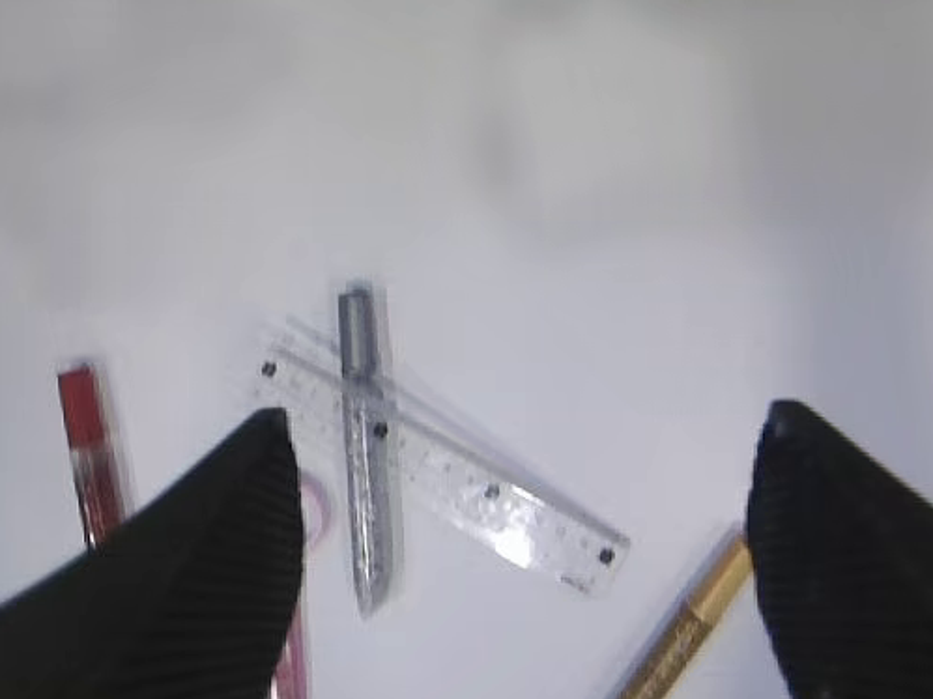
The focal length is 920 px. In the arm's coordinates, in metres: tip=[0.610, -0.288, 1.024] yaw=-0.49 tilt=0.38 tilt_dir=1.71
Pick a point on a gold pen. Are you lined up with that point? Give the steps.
Gold pen: at (715, 591)
Going straight down, the gripper lands at: (650, 233)
Error right in the picture ≈ 0.026 m
Error up in the picture ≈ -0.129 m
Picture right, in the arm's axes = (cos(yaw), sin(yaw)) = (cos(-0.49), sin(-0.49)) = (0.882, -0.471)
Picture up, in the arm's axes = (-sin(yaw), cos(yaw)) = (0.471, 0.882)
Move = error right × picture right + error up × picture up = 0.026 × (0.882, -0.471) + (-0.129) × (0.471, 0.882) = (-0.038, -0.126) m
Goal = tip + move = (0.610, -0.288) + (-0.038, -0.126) = (0.572, -0.414) m
Distance to move = √((-0.038)² + (-0.126)²) = 0.132 m
Lined up (within 0.02 m)? 0.132 ≥ 0.02, so no
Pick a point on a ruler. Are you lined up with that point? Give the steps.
Ruler: at (539, 529)
Going straight down, the gripper lands at: (650, 233)
Error right in the picture ≈ -0.041 m
Error up in the picture ≈ -0.116 m
Picture right, in the arm's axes = (cos(yaw), sin(yaw)) = (cos(-0.49), sin(-0.49)) = (0.882, -0.471)
Picture up, in the arm's axes = (-sin(yaw), cos(yaw)) = (0.471, 0.882)
Move = error right × picture right + error up × picture up = -0.041 × (0.882, -0.471) + (-0.116) × (0.471, 0.882) = (-0.091, -0.083) m
Goal = tip + move = (0.610, -0.288) + (-0.091, -0.083) = (0.519, -0.371) m
Distance to move = √((-0.091)² + (-0.083)²) = 0.123 m
Lined up (within 0.02 m)? 0.123 ≥ 0.02, so no
